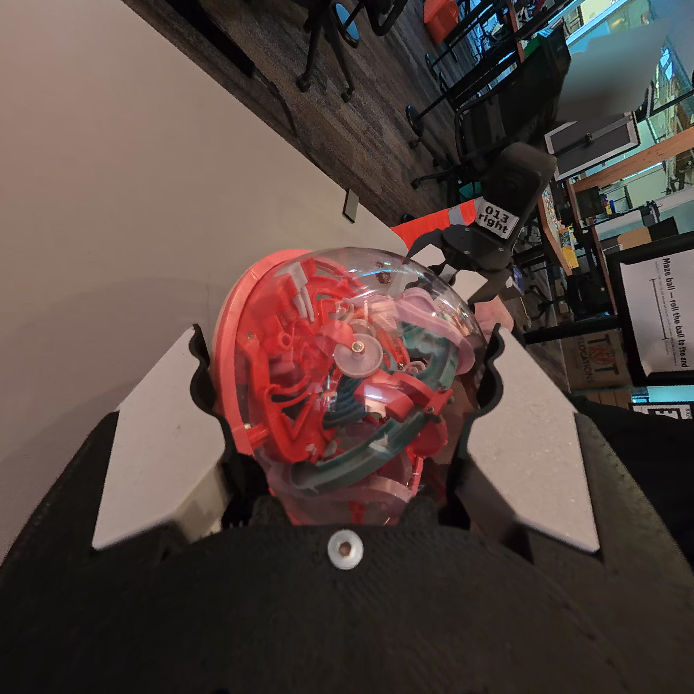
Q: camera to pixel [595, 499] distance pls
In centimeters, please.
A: The depth is 6.0 cm.
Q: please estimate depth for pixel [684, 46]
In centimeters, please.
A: About 427.2 cm from the camera.
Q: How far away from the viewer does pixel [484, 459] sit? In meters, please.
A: That's 0.068 m.
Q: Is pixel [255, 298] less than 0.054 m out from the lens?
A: No
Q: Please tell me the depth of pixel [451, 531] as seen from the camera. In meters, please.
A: Estimated at 0.051 m.
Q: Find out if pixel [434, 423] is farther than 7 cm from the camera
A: Yes
